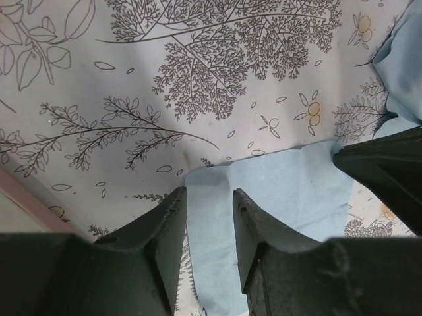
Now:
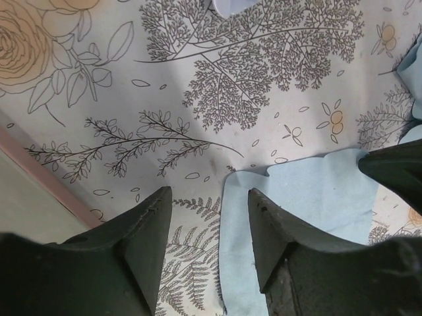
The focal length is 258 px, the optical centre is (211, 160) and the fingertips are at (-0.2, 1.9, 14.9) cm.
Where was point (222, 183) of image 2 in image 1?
[195, 177]
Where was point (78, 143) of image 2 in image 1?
[33, 132]
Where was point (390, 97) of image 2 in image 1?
[366, 89]
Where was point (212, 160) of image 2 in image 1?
[185, 153]
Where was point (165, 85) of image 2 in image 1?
[133, 69]
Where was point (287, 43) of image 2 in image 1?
[263, 29]
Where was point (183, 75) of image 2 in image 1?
[153, 58]
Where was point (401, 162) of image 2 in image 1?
[374, 157]
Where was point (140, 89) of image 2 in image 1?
[104, 72]
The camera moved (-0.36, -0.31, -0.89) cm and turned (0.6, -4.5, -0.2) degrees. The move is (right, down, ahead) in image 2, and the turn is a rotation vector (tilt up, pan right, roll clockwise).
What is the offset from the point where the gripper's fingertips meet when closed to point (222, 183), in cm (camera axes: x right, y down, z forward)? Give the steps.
Same point in image 1: (195, 177)
Lens distortion: small
Without the rotation = (195, 177) rotated by (-0.6, 4.5, 0.2) degrees = (215, 180)
Parallax in x = 215 - 222 = -7 px, too small to triangulate
Depth by eye ≈ 16.2 cm
Right of the camera = (x - centre x) · depth / focal length = (222 - 211) · 16.2 / 258 = 0.7 cm
Down from the camera = (y - centre y) · depth / focal length = (183 - 160) · 16.2 / 258 = 1.4 cm
Offset = (right, down, depth) - fingertips = (0.7, 1.4, 16.2) - (-0.2, 1.9, 14.9) = (0.9, -0.5, 1.3) cm
If I closed now, would that point be between the fingertips? maybe
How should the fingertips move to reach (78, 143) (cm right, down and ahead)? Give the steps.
Same point in image 1: (33, 132)
Lens distortion: small, but the shift is too small to rely on once the turn is undone
Depth by eye ≈ 12.9 cm
Right of the camera = (x - centre x) · depth / focal length = (78 - 211) · 12.9 / 258 = -6.7 cm
Down from the camera = (y - centre y) · depth / focal length = (143 - 160) · 12.9 / 258 = -0.9 cm
Offset = (right, down, depth) - fingertips = (-6.7, -0.9, 12.9) - (-0.2, 1.9, 14.9) = (-6.5, -2.8, -2.0) cm
If I closed now, would that point be between the fingertips? no
